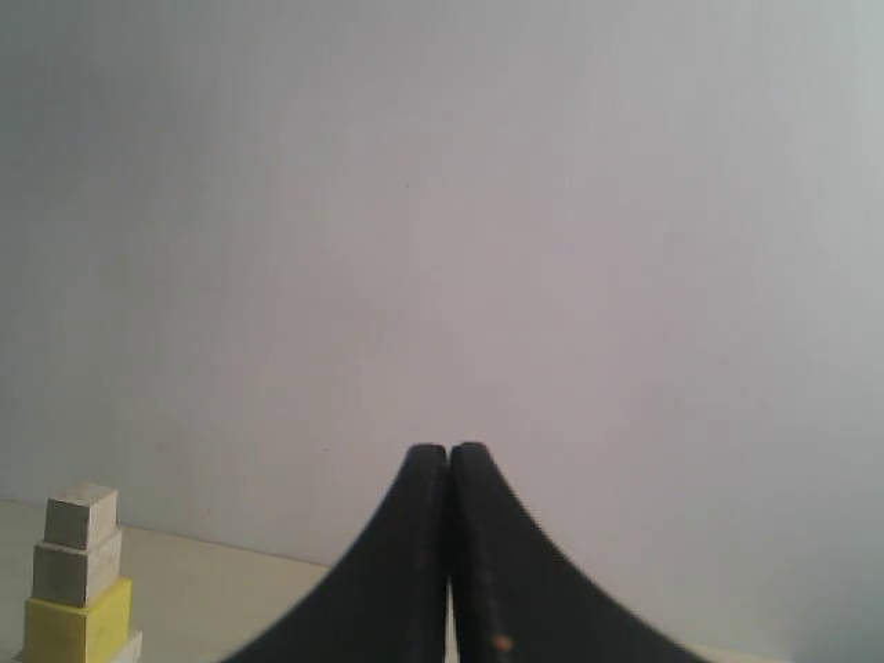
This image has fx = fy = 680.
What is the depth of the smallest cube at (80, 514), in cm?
58.9
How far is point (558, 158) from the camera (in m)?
0.844
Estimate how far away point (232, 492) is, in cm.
96.1
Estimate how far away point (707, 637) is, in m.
0.895
